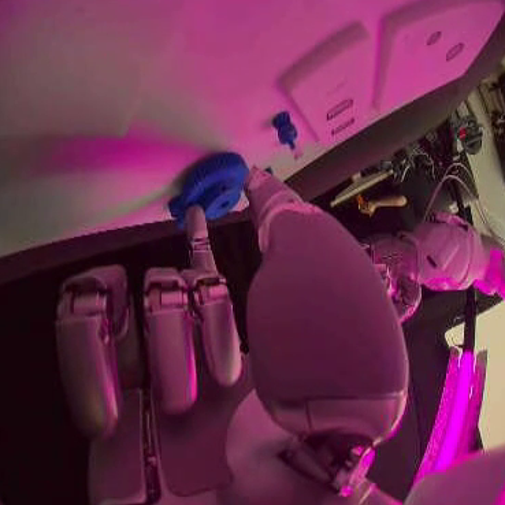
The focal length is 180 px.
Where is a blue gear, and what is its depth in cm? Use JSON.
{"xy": [215, 182], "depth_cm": 13.9}
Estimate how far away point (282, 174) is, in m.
0.242
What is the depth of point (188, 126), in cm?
9.1
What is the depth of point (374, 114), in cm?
15.2
